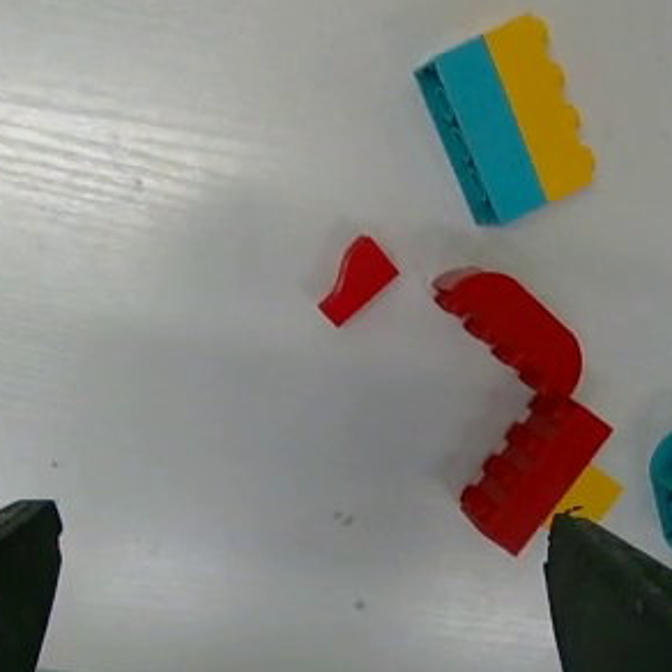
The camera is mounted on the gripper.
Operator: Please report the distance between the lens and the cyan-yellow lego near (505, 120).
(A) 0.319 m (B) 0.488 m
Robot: (A)
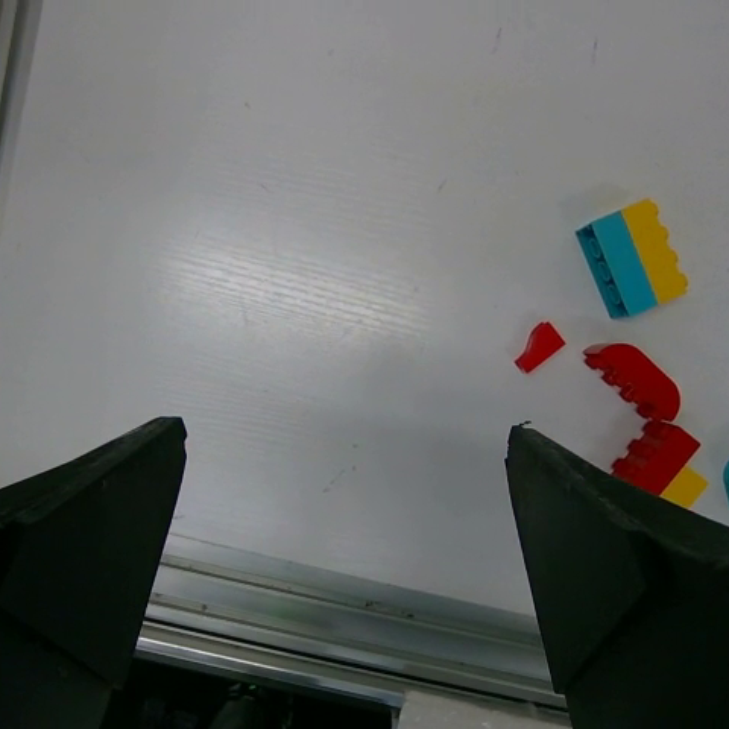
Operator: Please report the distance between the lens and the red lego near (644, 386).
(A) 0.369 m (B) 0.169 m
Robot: (A)
